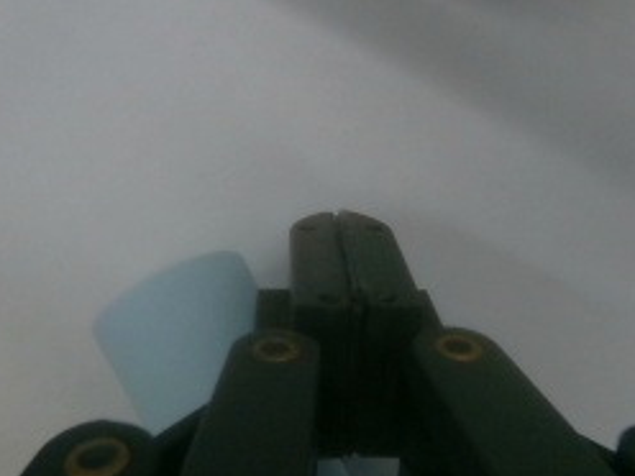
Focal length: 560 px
The camera sees the point at <562, 172> at a depth of 12.3 cm.
From the viewpoint of this photo, the point at <418, 98> is 13.0 cm away.
The camera's distance to the point at <288, 165> comes out to 12.9 cm.
The range from the camera to the point at <57, 285> is 12.5 cm.
Between the point at <254, 374> and the point at <477, 19>, the more distant from the lens is the point at <477, 19>.
Measured from the camera, the point at <323, 62> is 13.5 cm away.
The straight-line distance between the point at <57, 285> and the point at <562, 172> is 11.6 cm.
